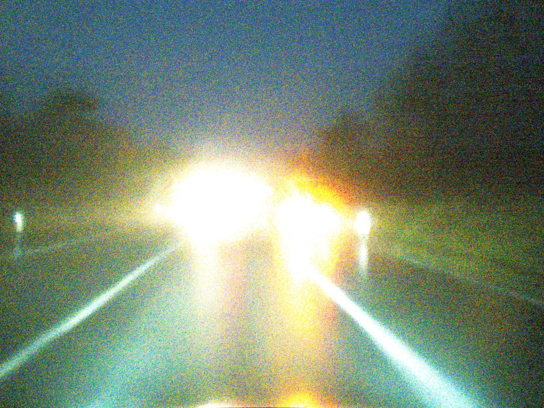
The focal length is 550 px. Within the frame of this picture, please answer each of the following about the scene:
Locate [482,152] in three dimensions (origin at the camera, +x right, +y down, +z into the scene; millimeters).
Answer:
(9468, -2192, 24870)

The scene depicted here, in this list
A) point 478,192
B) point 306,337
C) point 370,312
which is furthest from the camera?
point 478,192

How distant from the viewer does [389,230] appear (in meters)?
30.0

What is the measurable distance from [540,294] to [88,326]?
8335mm

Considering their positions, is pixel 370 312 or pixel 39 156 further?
pixel 39 156

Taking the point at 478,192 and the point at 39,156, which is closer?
the point at 478,192

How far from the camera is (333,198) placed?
2502cm

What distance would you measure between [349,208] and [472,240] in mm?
7679

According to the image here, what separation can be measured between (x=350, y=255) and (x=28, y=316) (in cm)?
2100

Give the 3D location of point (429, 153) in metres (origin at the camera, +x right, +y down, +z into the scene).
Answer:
(8.86, -2.70, 31.03)

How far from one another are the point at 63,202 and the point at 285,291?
1546 inches

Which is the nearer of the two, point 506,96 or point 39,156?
point 506,96

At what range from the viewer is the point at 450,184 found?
29.6m

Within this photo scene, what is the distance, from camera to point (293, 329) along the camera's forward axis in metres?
6.77

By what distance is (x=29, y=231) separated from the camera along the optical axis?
26.4 metres

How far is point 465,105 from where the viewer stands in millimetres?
26180

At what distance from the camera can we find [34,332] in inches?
257

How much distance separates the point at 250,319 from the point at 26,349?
276cm

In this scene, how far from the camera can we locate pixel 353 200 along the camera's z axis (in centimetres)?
2722

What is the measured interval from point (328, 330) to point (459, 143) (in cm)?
2347

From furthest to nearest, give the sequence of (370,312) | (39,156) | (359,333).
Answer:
(39,156) → (370,312) → (359,333)

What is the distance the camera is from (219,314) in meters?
7.36

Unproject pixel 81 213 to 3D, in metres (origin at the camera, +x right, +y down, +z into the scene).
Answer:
(-15.85, 0.71, 45.36)
